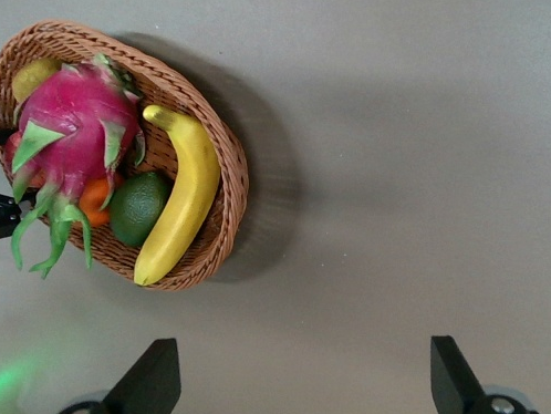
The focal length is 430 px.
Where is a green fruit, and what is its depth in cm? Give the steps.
Location: (137, 204)
Opposite edges: (117, 238), (155, 172)
Apparent span = √((155 − 117)² + (238 − 172)²) = 76 px
True span ≈ 8.1 cm
Distance from the camera = focal length × true span / apparent span = 430 × 8.1 / 76 = 45.8 cm
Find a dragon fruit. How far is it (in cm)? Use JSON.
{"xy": [79, 122], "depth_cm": 40.8}
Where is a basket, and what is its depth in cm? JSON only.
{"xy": [66, 41], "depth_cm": 43.7}
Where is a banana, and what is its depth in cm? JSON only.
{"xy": [189, 204], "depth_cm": 43.1}
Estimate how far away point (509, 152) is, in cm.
37.0
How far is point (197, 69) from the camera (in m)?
0.457
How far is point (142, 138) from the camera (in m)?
0.483
